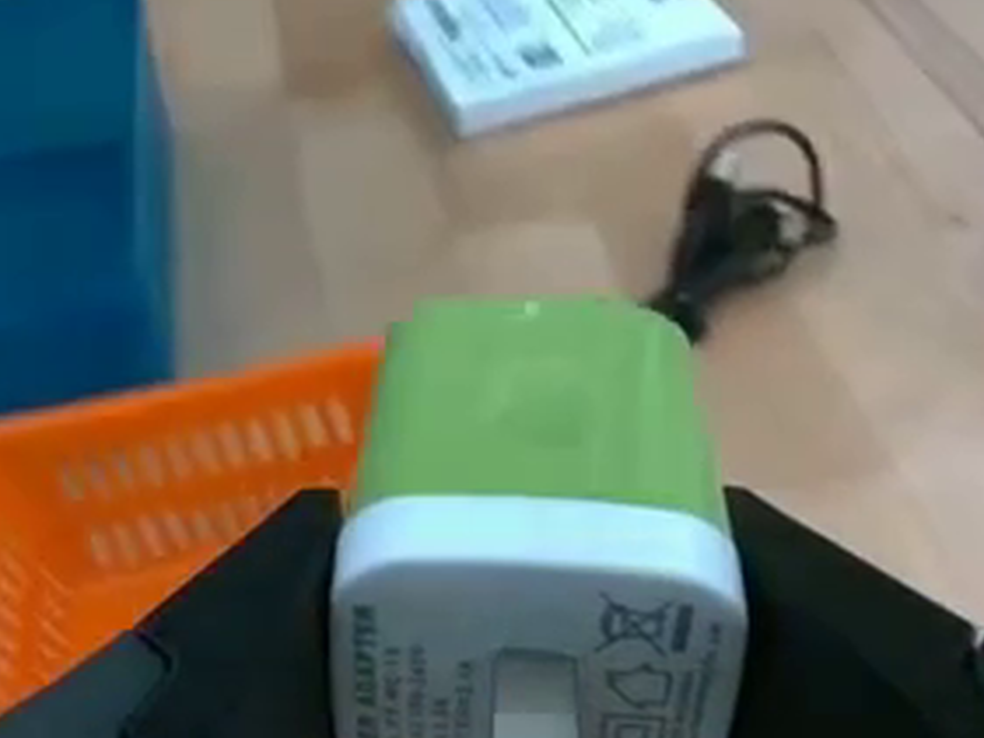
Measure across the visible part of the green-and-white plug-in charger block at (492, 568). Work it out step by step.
Actual span ≈ 3.0 cm
Opposite edges: (337, 568), (737, 568)
Span in pixels = 737 − 337 = 400 px
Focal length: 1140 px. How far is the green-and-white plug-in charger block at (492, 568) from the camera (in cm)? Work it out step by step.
Distance = focal length × actual span ÷ span in pixels = 1140 × 3.0 ÷ 400 = 8.6 cm
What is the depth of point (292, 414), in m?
0.282
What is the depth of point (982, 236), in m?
0.361
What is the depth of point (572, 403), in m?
0.099
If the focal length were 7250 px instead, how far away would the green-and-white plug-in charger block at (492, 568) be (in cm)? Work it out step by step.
Distance = focal length × actual span ÷ span in pixels = 7250 × 3.0 ÷ 400 = 54.4 cm
